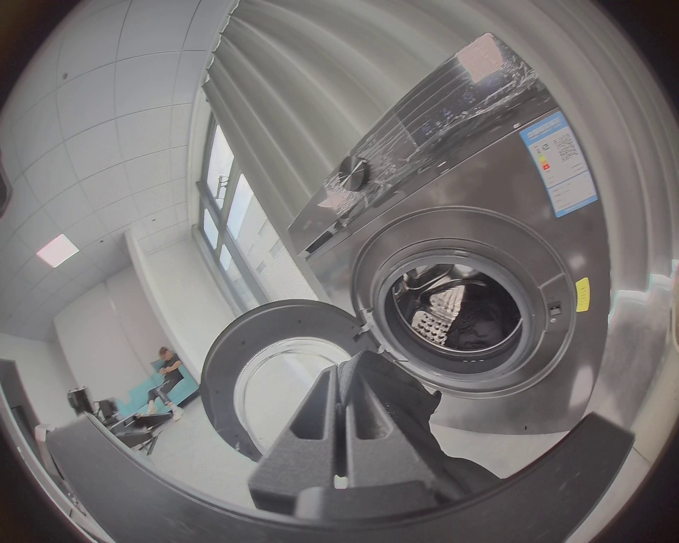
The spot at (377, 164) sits 0.25 metres from the camera.
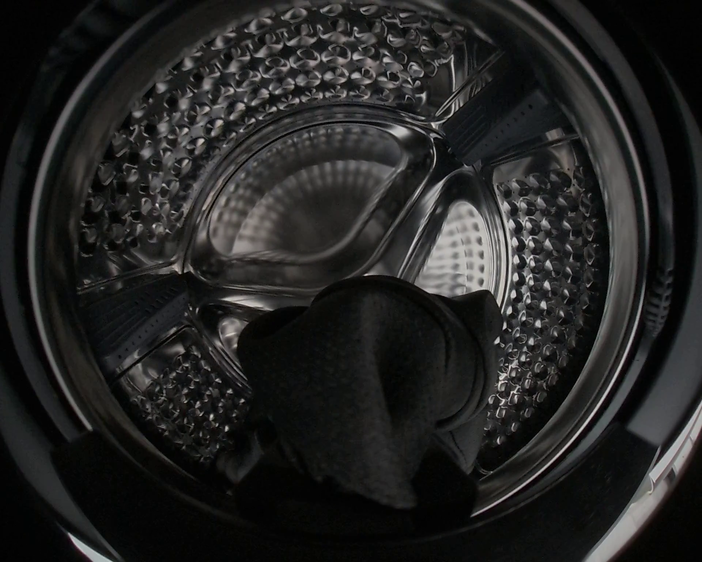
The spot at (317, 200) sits 0.17 metres from the camera.
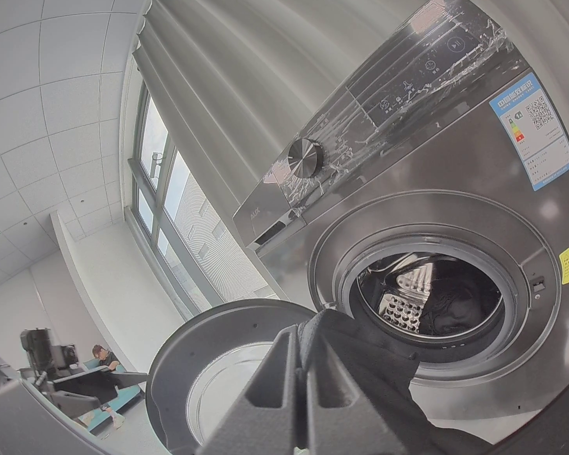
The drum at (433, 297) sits 0.45 metres from the camera.
